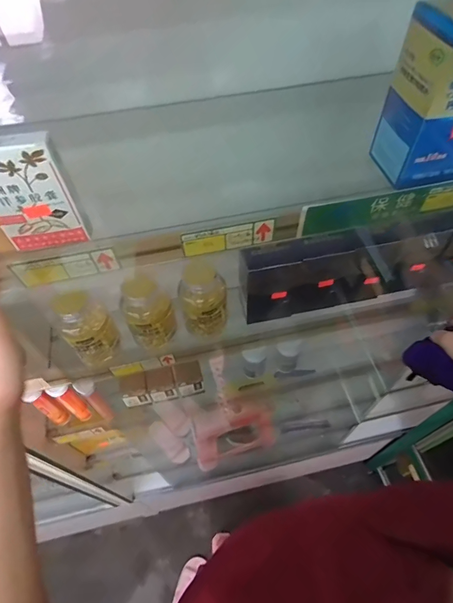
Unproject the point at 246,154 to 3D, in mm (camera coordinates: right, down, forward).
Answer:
(39, -286, 726)

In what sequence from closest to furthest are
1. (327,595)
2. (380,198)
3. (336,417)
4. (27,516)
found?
1. (327,595)
2. (27,516)
3. (380,198)
4. (336,417)

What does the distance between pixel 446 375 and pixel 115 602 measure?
1.66 meters

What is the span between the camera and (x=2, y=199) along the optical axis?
30.8 cm

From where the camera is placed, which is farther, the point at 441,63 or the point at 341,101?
the point at 341,101

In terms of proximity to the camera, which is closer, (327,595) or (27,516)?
(327,595)

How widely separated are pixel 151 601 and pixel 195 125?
182.7 centimetres

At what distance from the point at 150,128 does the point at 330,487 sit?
1.70 metres

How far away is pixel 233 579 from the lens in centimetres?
21.6

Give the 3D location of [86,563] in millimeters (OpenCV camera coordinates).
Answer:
(-599, 1121, 1592)

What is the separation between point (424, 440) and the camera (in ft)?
4.18

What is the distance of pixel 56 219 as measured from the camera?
0.33 metres

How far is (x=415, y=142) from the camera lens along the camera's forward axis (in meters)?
0.35

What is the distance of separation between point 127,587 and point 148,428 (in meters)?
0.64

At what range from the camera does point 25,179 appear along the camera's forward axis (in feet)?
0.97

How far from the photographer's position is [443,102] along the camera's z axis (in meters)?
0.32

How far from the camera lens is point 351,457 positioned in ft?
5.38

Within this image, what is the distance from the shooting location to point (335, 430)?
4.568 feet

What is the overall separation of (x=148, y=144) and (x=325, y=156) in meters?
0.36

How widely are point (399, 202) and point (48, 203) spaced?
0.33 metres

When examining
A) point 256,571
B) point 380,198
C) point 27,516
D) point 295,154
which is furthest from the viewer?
point 295,154

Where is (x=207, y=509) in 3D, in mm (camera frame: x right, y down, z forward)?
(-89, 962, 1722)

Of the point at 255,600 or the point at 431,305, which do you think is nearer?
the point at 255,600
